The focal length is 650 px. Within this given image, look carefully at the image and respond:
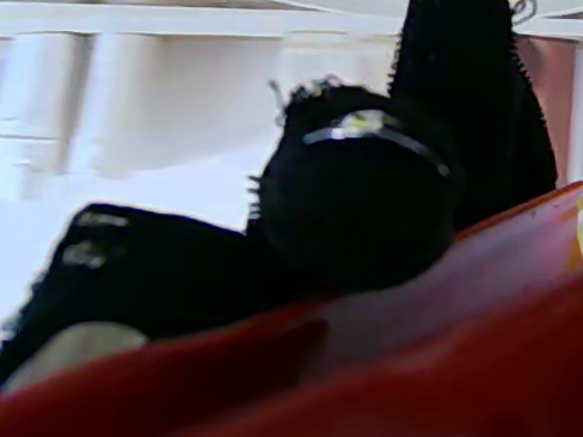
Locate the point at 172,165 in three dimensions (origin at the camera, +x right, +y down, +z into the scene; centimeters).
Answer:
(-11.8, -5.7, 71.6)

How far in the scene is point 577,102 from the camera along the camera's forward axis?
524mm

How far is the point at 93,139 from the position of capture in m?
0.763

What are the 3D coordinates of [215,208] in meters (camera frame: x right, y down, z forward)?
(-0.071, -0.012, 0.690)

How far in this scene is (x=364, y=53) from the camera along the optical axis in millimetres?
607

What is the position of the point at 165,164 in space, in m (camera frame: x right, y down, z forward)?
(-0.125, -0.059, 0.720)

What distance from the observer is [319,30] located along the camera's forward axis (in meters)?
0.624

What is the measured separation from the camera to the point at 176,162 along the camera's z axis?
71.3 cm

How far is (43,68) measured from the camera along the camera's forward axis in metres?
0.782

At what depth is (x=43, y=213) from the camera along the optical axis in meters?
0.810

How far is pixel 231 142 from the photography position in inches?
26.82

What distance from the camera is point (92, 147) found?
30.16 inches
